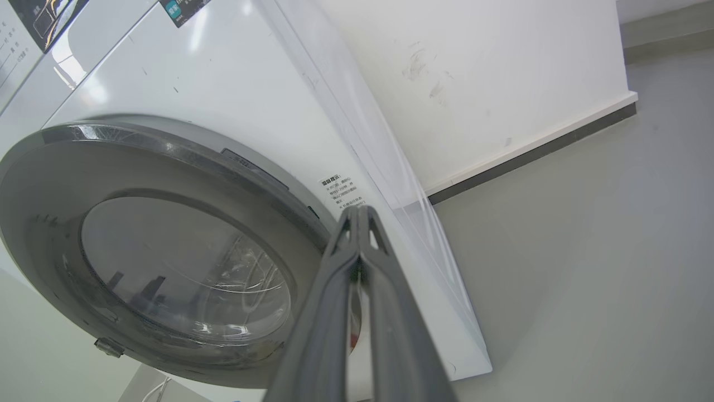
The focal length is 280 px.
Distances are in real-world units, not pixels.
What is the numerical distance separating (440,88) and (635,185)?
55.7 cm

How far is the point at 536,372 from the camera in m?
0.489

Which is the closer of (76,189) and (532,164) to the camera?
(76,189)

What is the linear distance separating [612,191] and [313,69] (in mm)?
817

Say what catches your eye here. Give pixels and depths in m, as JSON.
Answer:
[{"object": "door", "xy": [167, 245], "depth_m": 0.402}]

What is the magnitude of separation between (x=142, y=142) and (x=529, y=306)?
0.722 m

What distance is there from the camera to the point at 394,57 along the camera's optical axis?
2.534ft

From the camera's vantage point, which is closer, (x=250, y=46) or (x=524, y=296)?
(x=250, y=46)

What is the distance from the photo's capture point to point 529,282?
0.620m

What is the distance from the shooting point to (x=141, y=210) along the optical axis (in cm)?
34.8

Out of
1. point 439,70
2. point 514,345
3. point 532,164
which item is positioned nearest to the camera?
point 514,345

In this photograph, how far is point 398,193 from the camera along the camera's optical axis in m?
0.384

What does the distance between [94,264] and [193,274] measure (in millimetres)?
135

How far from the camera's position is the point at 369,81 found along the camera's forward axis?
80.0cm

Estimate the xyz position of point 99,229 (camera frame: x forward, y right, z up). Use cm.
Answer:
(36.6, -35.1, -4.4)

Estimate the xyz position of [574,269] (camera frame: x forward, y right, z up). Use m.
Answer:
(0.589, 0.488, -0.158)

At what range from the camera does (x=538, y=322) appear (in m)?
0.551

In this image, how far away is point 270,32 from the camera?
8.66 inches
